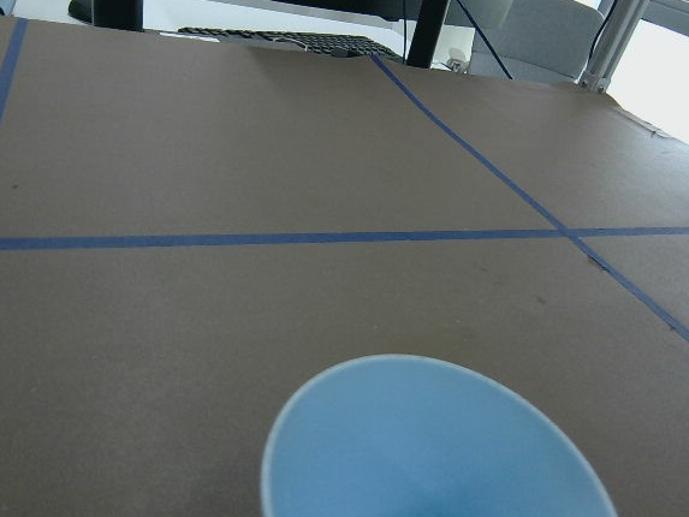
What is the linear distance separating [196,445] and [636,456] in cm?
19.9

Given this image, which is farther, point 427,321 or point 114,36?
point 114,36

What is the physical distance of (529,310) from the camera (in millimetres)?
337

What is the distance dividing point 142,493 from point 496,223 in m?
0.32

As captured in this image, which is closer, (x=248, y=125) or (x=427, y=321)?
(x=427, y=321)

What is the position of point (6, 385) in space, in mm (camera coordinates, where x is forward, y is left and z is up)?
(212, 130, -49)

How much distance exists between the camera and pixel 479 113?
64.6 cm

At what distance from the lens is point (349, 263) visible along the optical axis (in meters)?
0.33

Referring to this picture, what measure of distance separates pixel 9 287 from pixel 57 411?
0.256 feet

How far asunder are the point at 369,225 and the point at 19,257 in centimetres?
20.6

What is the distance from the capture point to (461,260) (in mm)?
366

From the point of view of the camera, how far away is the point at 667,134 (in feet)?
2.52

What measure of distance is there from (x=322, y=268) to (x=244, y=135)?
0.581 ft

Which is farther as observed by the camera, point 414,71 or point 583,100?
point 583,100

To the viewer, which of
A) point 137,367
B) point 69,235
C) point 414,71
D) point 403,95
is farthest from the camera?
point 414,71

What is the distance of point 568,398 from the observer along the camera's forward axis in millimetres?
282

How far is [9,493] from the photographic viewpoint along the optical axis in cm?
18.0

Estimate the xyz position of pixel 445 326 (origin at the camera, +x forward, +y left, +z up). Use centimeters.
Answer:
(30.5, -5.5, -3.7)

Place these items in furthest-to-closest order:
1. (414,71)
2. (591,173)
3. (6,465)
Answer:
(414,71) > (591,173) > (6,465)

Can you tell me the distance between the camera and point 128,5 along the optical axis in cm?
76.9

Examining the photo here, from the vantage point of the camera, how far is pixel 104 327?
9.71 inches

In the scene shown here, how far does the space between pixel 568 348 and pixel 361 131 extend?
282mm

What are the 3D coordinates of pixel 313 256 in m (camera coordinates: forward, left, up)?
(0.330, 0.019, 0.001)
